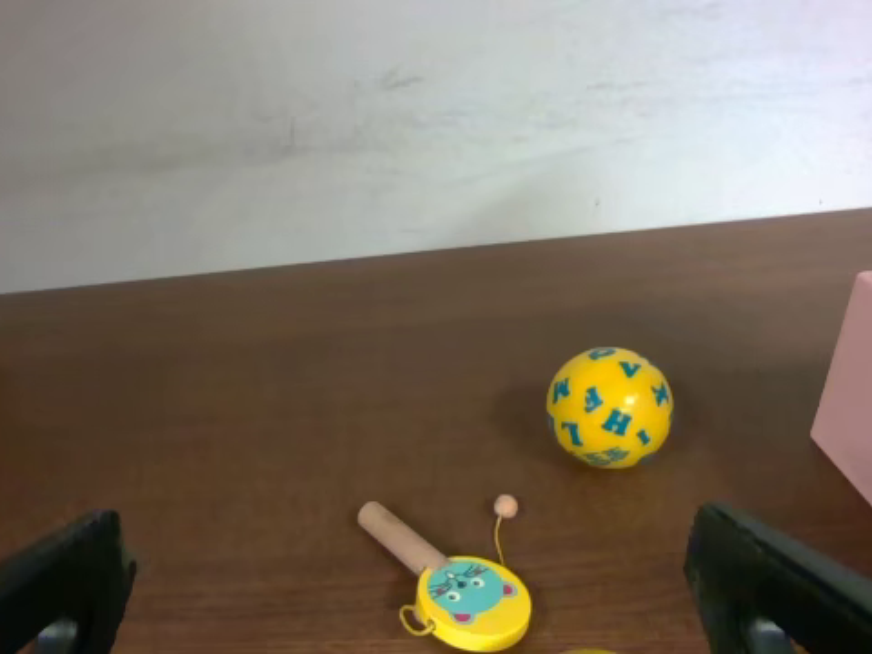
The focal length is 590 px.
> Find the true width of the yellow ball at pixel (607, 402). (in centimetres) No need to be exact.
6
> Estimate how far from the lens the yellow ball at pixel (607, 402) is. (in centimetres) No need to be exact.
30
